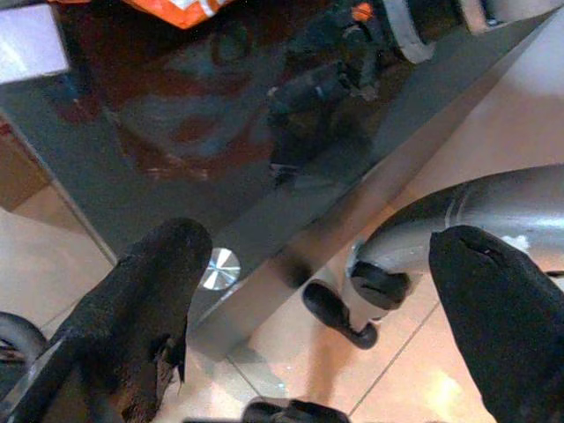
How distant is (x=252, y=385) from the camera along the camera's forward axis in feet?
2.224

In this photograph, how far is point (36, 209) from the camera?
0.785 meters

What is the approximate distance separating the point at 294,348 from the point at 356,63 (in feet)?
1.904

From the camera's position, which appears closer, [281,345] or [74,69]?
[74,69]

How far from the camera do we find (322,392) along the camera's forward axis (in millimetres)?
682

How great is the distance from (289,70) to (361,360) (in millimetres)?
602

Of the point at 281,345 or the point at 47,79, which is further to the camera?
the point at 281,345

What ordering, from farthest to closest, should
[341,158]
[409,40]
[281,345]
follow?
[281,345] → [341,158] → [409,40]

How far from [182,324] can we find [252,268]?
14.3cm

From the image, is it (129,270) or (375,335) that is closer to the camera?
(129,270)

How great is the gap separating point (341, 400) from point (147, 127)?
626 mm

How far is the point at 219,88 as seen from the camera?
0.921 ft

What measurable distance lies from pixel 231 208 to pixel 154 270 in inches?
6.74

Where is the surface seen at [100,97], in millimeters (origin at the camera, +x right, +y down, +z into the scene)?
(-137, -87, 267)

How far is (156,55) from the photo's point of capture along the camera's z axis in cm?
28.7

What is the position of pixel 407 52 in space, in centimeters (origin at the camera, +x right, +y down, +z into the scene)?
(7.9, -10.4, 22.9)

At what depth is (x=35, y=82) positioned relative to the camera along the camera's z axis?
0.873 feet

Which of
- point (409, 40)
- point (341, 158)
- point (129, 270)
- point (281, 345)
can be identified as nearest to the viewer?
point (129, 270)

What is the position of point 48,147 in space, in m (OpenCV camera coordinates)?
(-0.164, -0.046, 0.247)

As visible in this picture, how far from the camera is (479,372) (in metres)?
0.076

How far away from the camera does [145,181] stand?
0.244 meters

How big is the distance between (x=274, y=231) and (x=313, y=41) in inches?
6.61

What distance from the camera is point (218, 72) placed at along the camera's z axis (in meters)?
0.287
